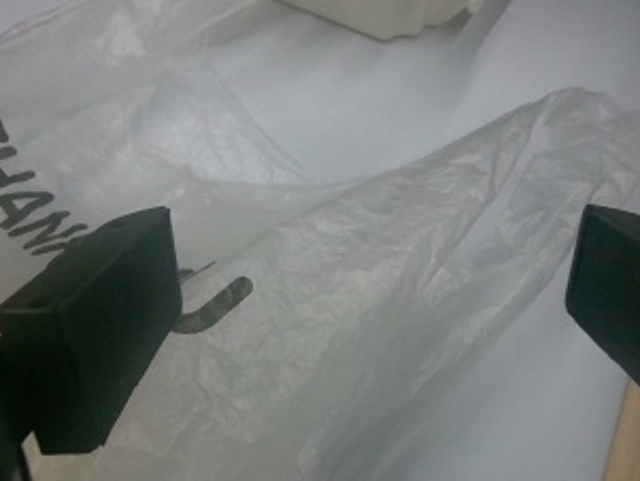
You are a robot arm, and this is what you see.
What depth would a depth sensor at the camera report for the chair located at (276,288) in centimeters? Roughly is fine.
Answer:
I can't see the chair here.
Locate a can with one point.
Answer:
I can't tell, because I don't see any can.
